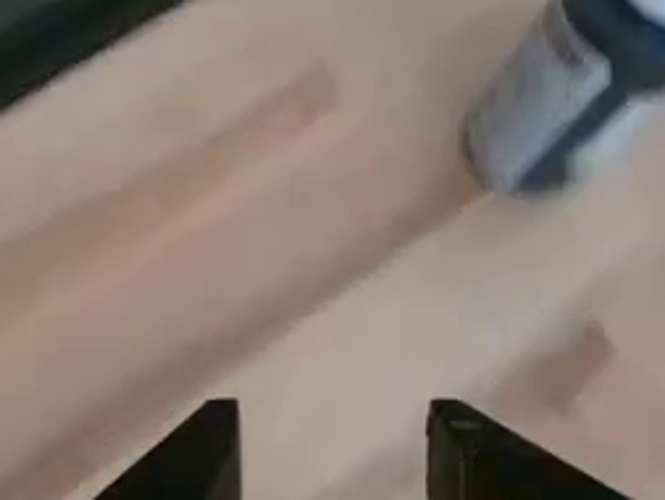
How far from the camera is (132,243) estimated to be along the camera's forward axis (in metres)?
0.221

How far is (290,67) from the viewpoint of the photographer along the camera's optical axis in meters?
0.243

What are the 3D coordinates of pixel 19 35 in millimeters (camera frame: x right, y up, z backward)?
(-87, 59, -232)

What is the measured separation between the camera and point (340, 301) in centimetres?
22.5

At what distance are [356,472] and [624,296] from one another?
88 millimetres

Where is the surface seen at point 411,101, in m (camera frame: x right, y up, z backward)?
(0.021, 0.042, -0.245)

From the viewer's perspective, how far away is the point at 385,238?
0.232m

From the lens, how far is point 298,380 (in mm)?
217

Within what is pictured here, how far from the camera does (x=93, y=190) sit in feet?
0.734

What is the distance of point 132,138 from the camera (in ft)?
0.754

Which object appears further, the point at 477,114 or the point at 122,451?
the point at 477,114

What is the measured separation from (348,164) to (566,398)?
0.085m

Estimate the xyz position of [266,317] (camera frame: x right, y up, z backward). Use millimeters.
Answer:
(-18, -18, -221)

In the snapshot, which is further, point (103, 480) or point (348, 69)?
point (348, 69)

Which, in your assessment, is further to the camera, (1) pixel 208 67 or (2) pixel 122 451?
(1) pixel 208 67

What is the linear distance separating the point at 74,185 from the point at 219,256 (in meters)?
0.043

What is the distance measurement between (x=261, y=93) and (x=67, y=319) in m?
0.082

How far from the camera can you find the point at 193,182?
0.228 m

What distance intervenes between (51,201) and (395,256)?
0.304 ft

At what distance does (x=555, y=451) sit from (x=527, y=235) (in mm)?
58

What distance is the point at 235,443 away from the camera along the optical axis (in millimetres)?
91
